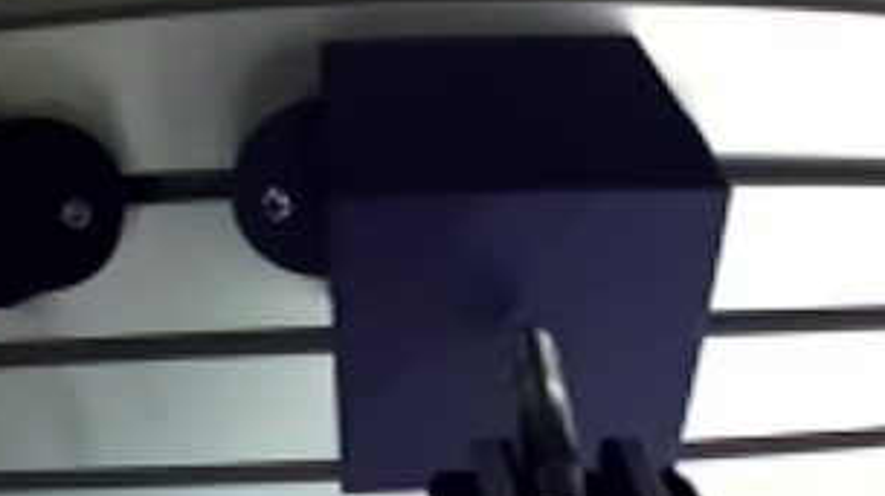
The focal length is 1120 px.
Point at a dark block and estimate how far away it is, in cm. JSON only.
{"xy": [526, 181], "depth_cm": 19.8}
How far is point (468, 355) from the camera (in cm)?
21.8
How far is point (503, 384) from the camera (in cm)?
22.3
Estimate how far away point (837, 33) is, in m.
0.246
